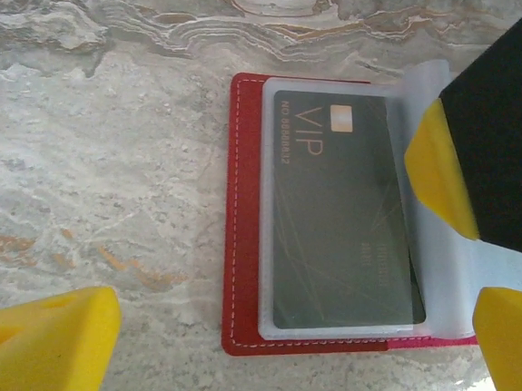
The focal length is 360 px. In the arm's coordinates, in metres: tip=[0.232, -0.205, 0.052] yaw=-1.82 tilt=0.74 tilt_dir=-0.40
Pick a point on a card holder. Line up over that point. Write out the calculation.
Card holder: pixel (243, 219)
Spot straight below the gripper: (285, 301)
Offset right in the image ≈ -0.015 m
Offset up in the image ≈ 0.028 m
Image right, in the arm's axes = (cos(yaw), sin(yaw)) = (cos(-1.82), sin(-1.82)) = (-0.247, -0.969)
Image up, in the arm's axes = (-sin(yaw), cos(yaw)) = (0.969, -0.247)
Move = offset right * image right + offset up * image up = -0.015 * (-0.247, -0.969) + 0.028 * (0.969, -0.247) = (0.031, 0.008) m
New position = tip + move = (0.232, -0.205) + (0.031, 0.008) = (0.263, -0.197) m
Length of the move = sqrt(0.031^2 + 0.008^2) = 0.032 m
Lined up already (within 0.02 m)? 0.032 >= 0.02, so no
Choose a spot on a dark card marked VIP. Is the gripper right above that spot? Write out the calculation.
Dark card marked VIP: pixel (346, 219)
Spot straight below the gripper: (285, 301)
Offset right in the image ≈ 0.022 m
Offset up in the image ≈ 0.028 m
Image right, in the arm's axes = (cos(yaw), sin(yaw)) = (cos(-1.82), sin(-1.82)) = (-0.247, -0.969)
Image up, in the arm's axes = (-sin(yaw), cos(yaw)) = (0.969, -0.247)
Move = offset right * image right + offset up * image up = 0.022 * (-0.247, -0.969) + 0.028 * (0.969, -0.247) = (0.022, -0.028) m
New position = tip + move = (0.232, -0.205) + (0.022, -0.028) = (0.254, -0.233) m
Length of the move = sqrt(0.022^2 + (-0.028)^2) = 0.036 m
Lined up (within 0.02 m)? 0.036 >= 0.02, so no
